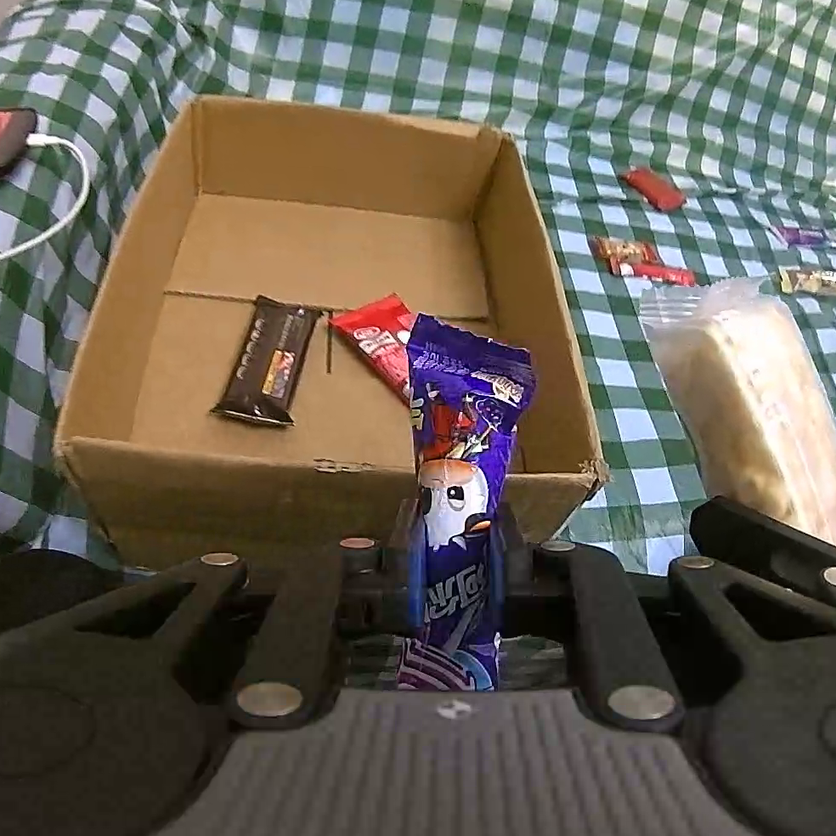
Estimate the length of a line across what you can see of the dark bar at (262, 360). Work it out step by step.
Physical size ≈ 4.6 cm
Edges: (237, 354), (302, 371)
Size in the image = sqrt((302 - 237)^2 + (371 - 354)^2) = 67 px
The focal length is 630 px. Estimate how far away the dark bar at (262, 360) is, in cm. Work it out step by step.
Depth = focal length * physical size / size in the image = 630 * 4.6 / 67 = 43.3 cm
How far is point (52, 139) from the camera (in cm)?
33.5
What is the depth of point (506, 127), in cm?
72.7
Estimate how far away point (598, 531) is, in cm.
42.5
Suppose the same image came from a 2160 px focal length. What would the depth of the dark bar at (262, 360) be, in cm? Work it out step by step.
Depth = focal length * physical size / size in the image = 2160 * 4.6 / 67 = 148.3 cm
